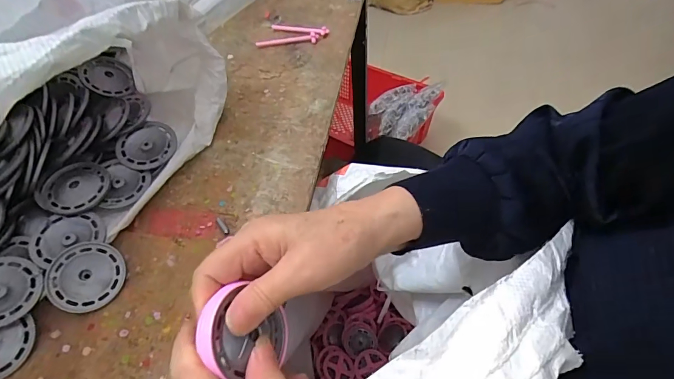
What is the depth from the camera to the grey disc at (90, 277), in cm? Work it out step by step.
Opposite edges: (44, 277), (126, 277)
Physical size across the view ≈ 6.8 cm
Size in pixels = 126 − 44 = 82 px
Focal length ≈ 390 px
Depth = focal length × physical size ÷ size in pixels = 390 × 6.8 ÷ 82 = 32.3 cm
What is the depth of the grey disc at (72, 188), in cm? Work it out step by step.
Opposite edges: (38, 204), (109, 173)
Physical size across the view ≈ 7.3 cm
Size in pixels = √((109 − 38)² + (204 − 173)²) = 77 px
Depth = focal length × physical size ÷ size in pixels = 390 × 7.3 ÷ 77 = 37.0 cm
